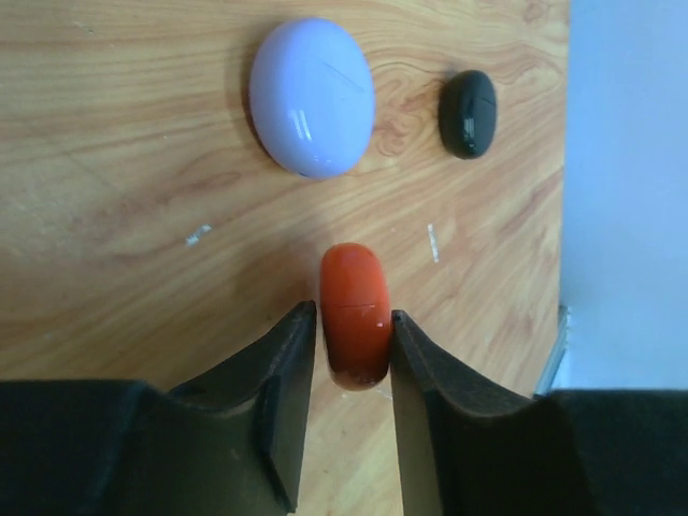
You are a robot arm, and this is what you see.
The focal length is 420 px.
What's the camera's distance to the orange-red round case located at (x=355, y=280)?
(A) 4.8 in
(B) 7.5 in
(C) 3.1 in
(A)
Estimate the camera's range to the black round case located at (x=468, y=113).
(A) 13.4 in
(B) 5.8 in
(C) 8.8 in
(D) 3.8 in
(C)
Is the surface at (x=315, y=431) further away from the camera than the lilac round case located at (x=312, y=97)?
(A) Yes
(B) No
(A)
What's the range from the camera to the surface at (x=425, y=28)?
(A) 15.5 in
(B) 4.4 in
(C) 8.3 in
(C)
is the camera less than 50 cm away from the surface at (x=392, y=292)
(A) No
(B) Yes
(B)
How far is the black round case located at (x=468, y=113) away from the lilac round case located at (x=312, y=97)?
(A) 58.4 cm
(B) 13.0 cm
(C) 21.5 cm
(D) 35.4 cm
(B)
